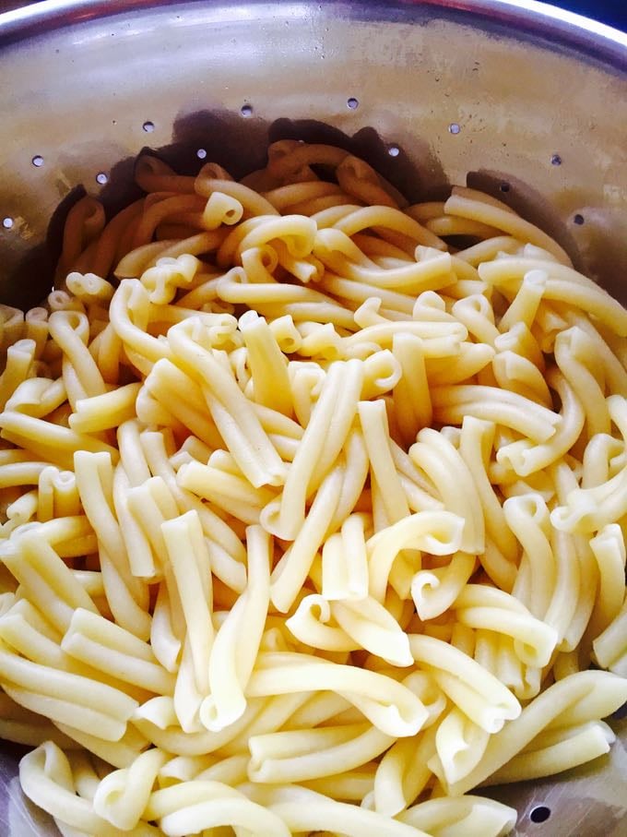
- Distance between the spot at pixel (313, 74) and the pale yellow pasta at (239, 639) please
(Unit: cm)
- Best guess: 16.1 cm.
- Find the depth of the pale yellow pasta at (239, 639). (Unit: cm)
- The camera is 31.8 cm from the pale yellow pasta at (239, 639).
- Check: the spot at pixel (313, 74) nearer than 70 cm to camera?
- Yes.
